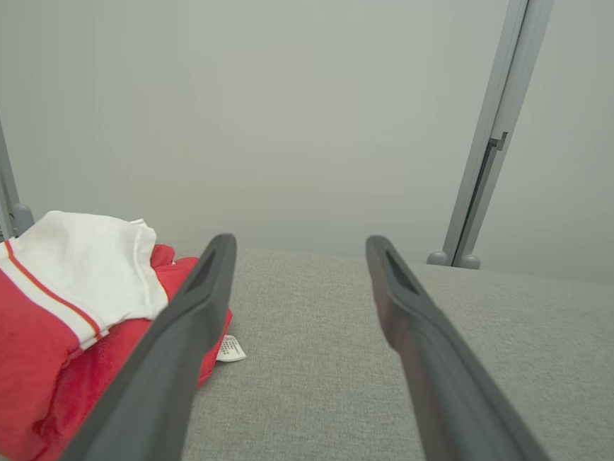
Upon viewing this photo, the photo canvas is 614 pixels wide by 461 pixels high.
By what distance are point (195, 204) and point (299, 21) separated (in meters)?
0.421

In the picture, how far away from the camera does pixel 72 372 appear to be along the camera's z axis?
208 millimetres

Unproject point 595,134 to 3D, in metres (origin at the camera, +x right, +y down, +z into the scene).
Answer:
(0.534, -0.177, 0.612)

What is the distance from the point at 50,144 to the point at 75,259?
648 millimetres

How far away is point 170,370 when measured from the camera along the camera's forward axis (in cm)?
6.6

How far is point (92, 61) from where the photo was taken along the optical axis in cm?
65.3

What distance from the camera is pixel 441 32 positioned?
57.3cm

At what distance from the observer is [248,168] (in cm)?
71.5

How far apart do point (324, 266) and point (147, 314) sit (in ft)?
0.795

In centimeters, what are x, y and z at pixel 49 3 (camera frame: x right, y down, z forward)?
(-47.6, -42.0, 61.3)

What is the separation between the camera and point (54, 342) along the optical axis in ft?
0.637

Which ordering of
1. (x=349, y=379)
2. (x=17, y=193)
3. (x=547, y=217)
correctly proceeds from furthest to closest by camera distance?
(x=17, y=193)
(x=547, y=217)
(x=349, y=379)

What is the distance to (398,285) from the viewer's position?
85 millimetres

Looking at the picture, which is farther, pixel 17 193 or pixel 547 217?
pixel 17 193

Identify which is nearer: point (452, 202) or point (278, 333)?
point (278, 333)

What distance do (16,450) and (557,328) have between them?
1.412 ft

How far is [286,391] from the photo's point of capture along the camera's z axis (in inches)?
10.04

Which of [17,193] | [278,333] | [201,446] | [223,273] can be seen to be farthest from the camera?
[17,193]

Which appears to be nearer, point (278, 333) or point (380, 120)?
point (278, 333)

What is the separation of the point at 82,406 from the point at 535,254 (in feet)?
2.685

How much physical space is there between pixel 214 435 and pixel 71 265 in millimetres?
156

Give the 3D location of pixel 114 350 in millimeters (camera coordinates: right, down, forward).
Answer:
(-121, 76, 219)

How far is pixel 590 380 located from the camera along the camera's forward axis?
27.6 cm
